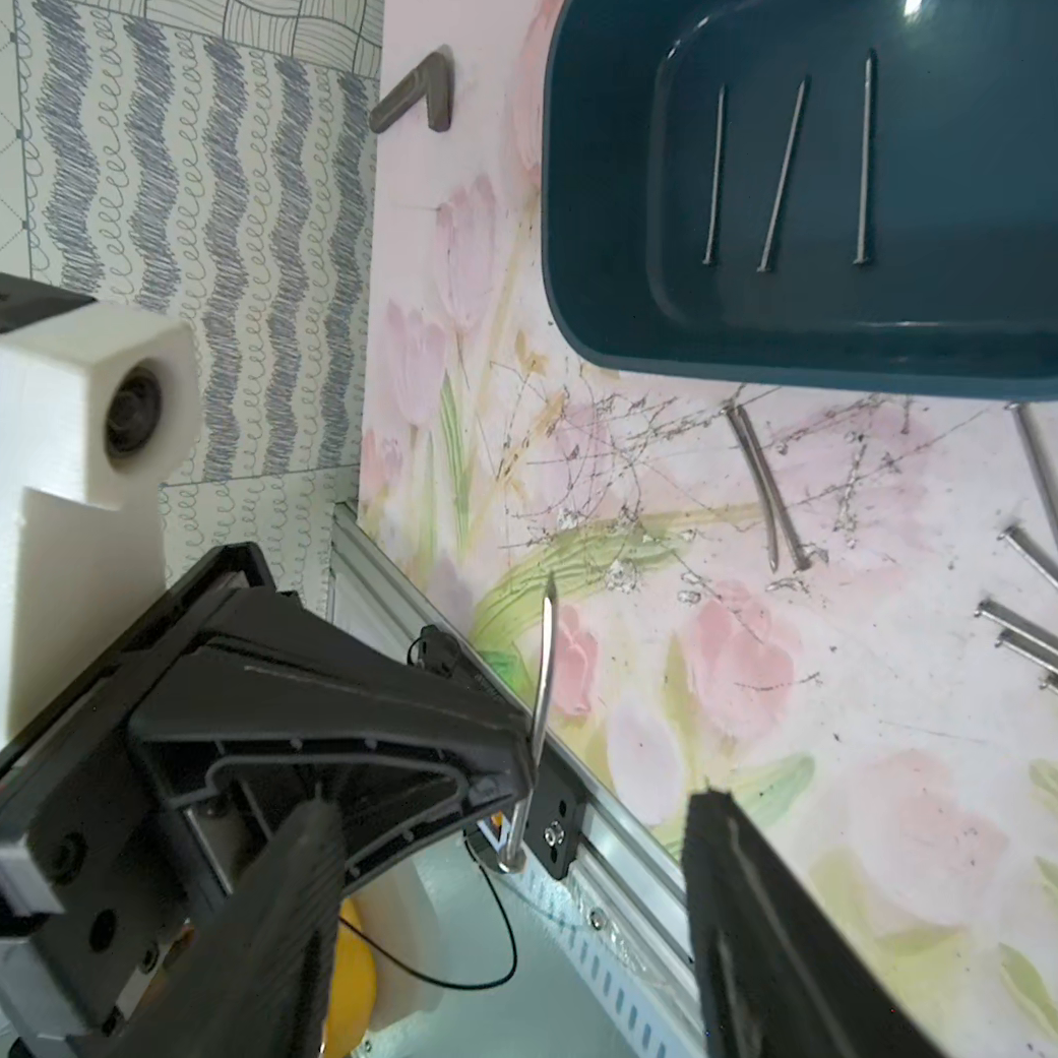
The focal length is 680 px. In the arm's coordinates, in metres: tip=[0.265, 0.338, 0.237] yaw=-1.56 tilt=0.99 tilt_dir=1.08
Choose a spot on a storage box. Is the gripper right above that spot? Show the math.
Storage box: pixel (608, 199)
Where the gripper would land: (1047, 589)
Error right in the image: about -0.171 m
Error up in the image: about 0.151 m
Image right, in the arm's axes = (cos(yaw), sin(yaw)) = (cos(-1.56), sin(-1.56)) = (0.011, -1.000)
Image up, in the arm's axes = (-sin(yaw), cos(yaw)) = (1.000, 0.011)
Move = error right * image right + error up * image up = -0.171 * (0.011, -1.000) + 0.151 * (1.000, 0.011) = (0.149, 0.173) m
New position = tip + move = (0.265, 0.338) + (0.149, 0.173) = (0.414, 0.511) m
Length of the move = sqrt(0.149^2 + 0.173^2) = 0.228 m
Lined up (within 0.02 m)? 0.228 >= 0.02, so no
